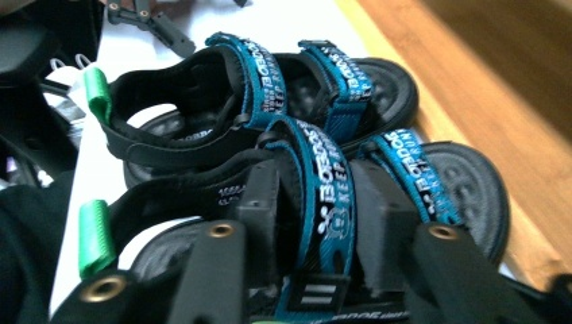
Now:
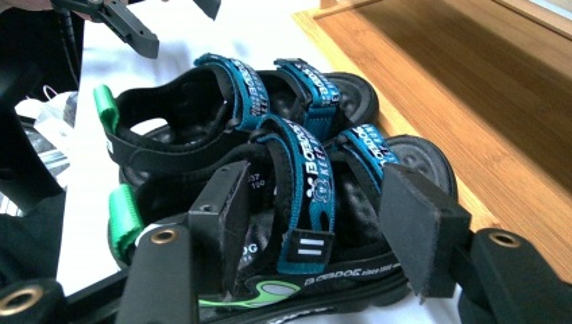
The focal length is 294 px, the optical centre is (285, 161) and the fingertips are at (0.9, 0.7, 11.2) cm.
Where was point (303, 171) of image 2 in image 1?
[315, 199]
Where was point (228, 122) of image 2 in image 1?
[236, 117]
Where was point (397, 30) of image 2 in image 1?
[449, 7]
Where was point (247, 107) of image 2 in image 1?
[258, 102]
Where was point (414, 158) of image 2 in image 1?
[458, 172]
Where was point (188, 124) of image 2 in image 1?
[198, 111]
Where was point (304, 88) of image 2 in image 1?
[330, 78]
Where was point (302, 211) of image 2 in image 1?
[311, 250]
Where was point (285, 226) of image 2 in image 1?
[290, 264]
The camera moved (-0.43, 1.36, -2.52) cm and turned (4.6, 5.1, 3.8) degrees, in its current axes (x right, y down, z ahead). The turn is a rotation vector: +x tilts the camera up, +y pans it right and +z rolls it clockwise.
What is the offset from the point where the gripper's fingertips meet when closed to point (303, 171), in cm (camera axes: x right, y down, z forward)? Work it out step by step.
Match in image 1: (315, 199)
Lens distortion: small
With the camera's turn undone = (315, 199) rotated by (-4.6, -5.1, -3.8) degrees = (292, 222)
Parallax in y = 222 − 171 = 51 px
Pixels from centre = 222 − 161 = 61 px
Depth = (focal length × move down − pixels from centre × move ahead) ÷ parallax = (294 × 1.36 − 61 × (-2.52)) ÷ 51 = (399.84 − (-153.72)) ÷ 51 = 553.56 ÷ 51 = 10.9 cm
Right of the camera = (x − centre x) × depth ÷ focal length = (303 − 285) × 10.9 ÷ 294 = 0.7 cm
Down from the camera = (y − centre y) × depth ÷ focal length = (171 − 161) × 10.9 ÷ 294 = 0.4 cm
Offset = (right, down, depth) − fingertips = (0.7, 0.4, 10.9) − (0.9, 0.7, 11.2) = (-0.2, -0.3, -0.3) cm
Is that point where the fingertips would close? yes
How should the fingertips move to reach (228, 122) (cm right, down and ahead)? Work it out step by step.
Match in image 1: (236, 117)
Lens distortion: small
With the camera's turn undone = (236, 117) rotated by (-4.6, -5.1, -3.8) degrees = (207, 145)
Parallax in y = 145 − 122 = 23 px
Pixels from centre = 145 − 161 = -16 px
Depth = (focal length × move down − pixels from centre × move ahead) ÷ parallax = (294 × 1.36 − (-16) × (-2.52)) ÷ 23 = (399.84 − 40.32) ÷ 23 = 359.52 ÷ 23 = 15.6 cm
Right of the camera = (x − centre x) × depth ÷ focal length = (228 − 285) × 15.6 ÷ 294 = -3.0 cm
Down from the camera = (y − centre y) × depth ÷ focal length = (122 − 161) × 15.6 ÷ 294 = -2.1 cm
Offset = (right, down, depth) − fingertips = (-3.0, -2.1, 15.6) − (0.9, 0.7, 11.2) = (-3.9, -2.8, 4.4) cm
Is that point where the fingertips would close? no
